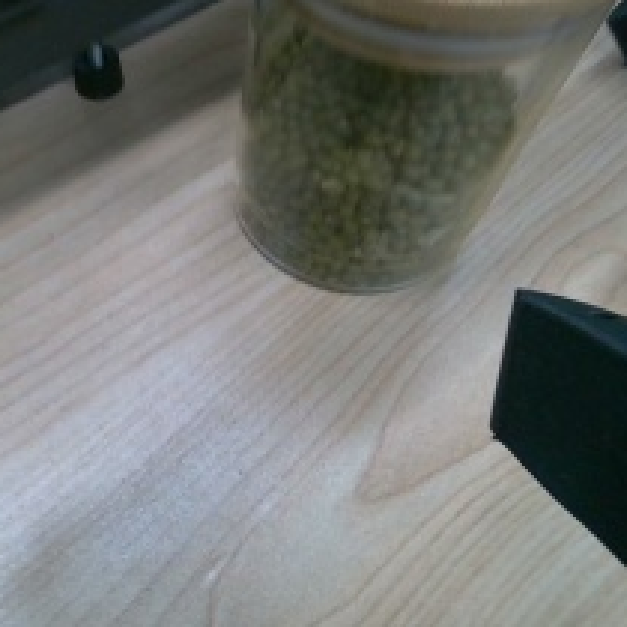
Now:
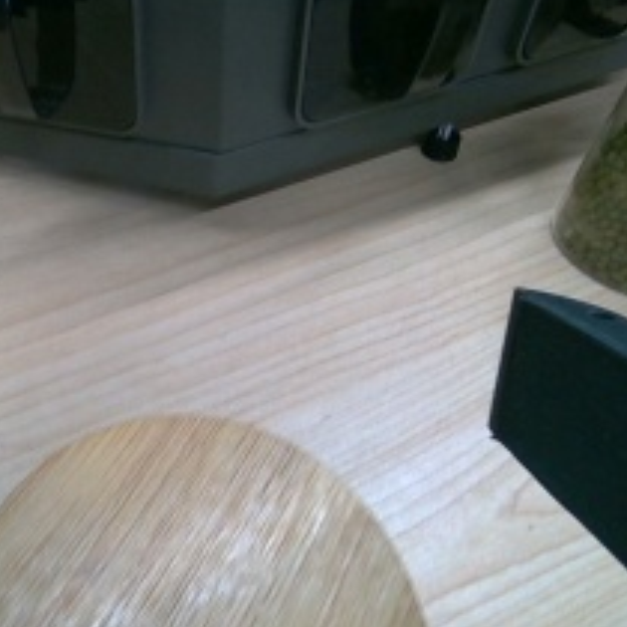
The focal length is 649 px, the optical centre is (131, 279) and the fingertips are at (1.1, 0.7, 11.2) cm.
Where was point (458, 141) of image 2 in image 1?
[118, 65]
